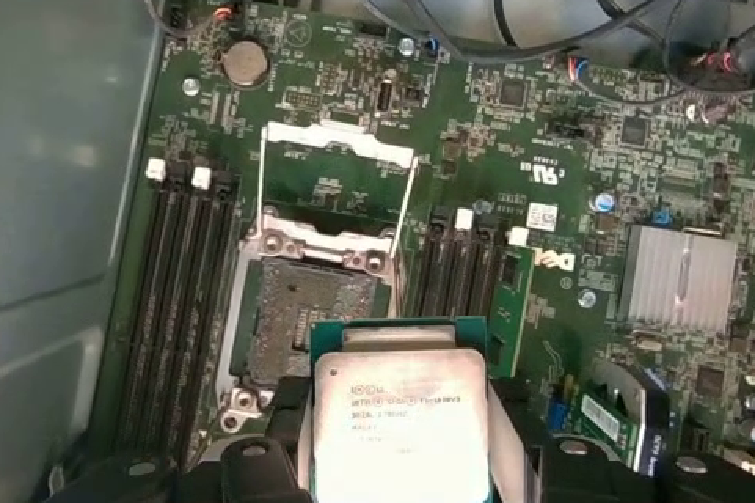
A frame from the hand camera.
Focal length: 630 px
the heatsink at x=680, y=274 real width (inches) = 2
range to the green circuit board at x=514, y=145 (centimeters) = 28
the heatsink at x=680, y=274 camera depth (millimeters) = 270
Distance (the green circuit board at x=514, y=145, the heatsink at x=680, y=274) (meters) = 0.09
